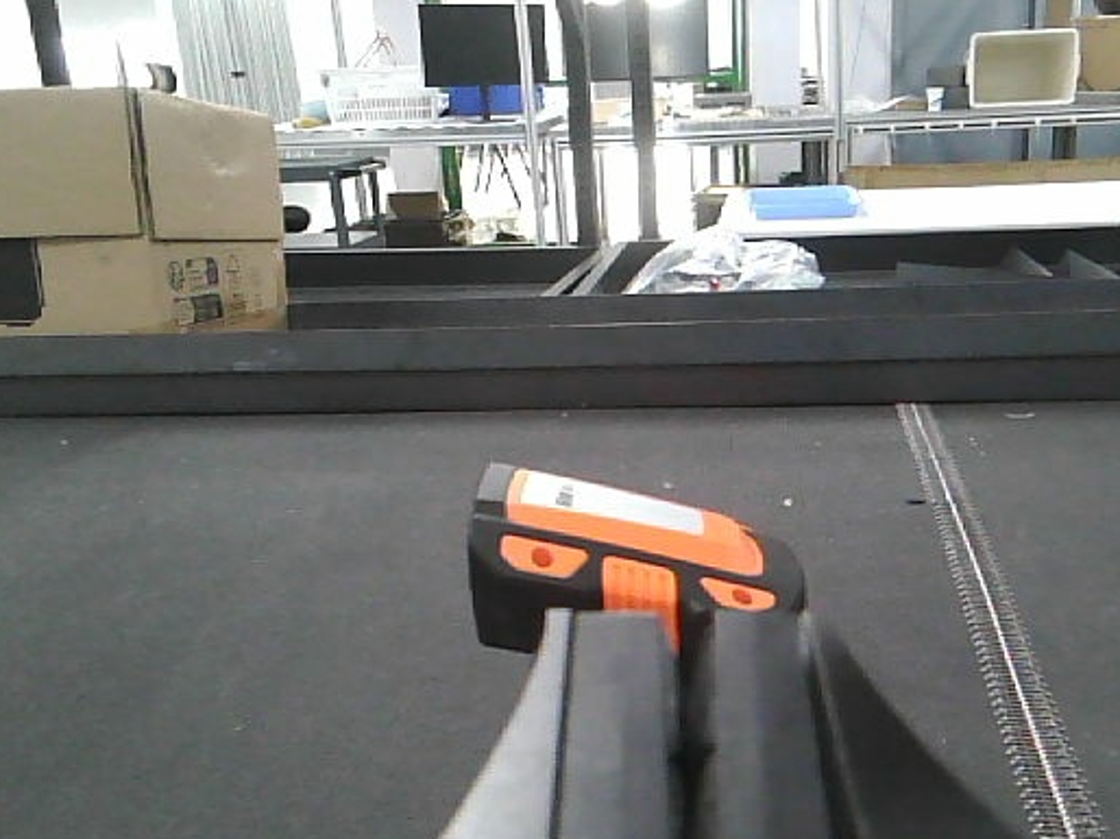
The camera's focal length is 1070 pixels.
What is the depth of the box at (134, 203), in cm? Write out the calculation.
True size ≈ 21.3 cm
Edges: (133, 93), (137, 331)
Size in pixels = √((137 − 133)² + (331 − 93)²) = 238 px
Distance = focal length × true size / size in pixels = 1070 × 21.3 / 238 = 95.8 cm
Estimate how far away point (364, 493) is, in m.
0.80
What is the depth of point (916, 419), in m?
0.89
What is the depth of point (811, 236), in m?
1.93
